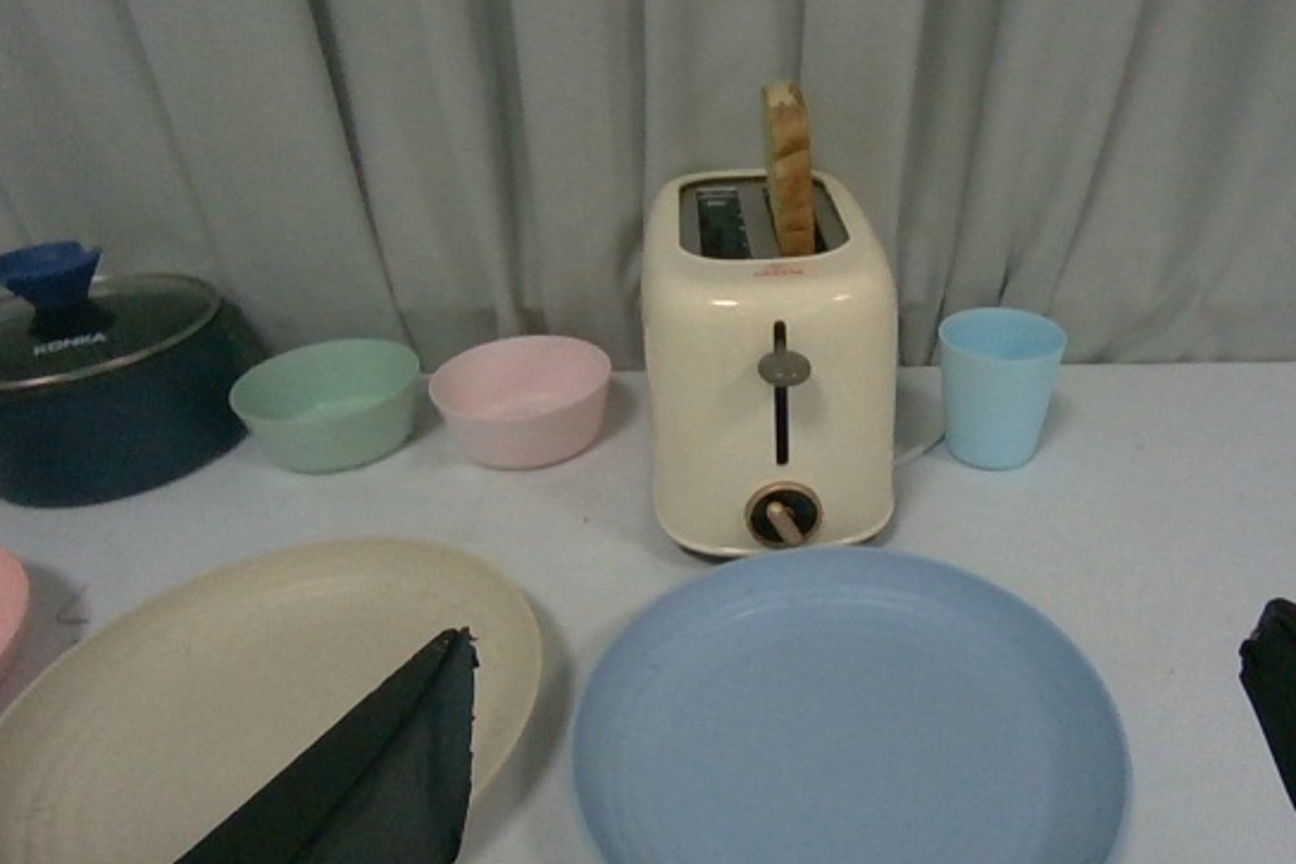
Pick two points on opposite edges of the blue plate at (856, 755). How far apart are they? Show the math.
Real size ≈ 22.3 cm
Edges: (572, 765), (1128, 765)
Size in the image = 1128 - 572 = 556 px
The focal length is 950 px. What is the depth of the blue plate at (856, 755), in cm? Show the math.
Depth = focal length · real size / size in the image = 950 · 22.3 / 556 = 38.1 cm
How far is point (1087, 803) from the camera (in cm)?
37.0
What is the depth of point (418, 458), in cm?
63.8
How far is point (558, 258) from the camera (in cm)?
67.0
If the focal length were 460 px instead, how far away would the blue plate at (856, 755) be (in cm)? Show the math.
Depth = focal length · real size / size in the image = 460 · 22.3 / 556 = 18.4 cm
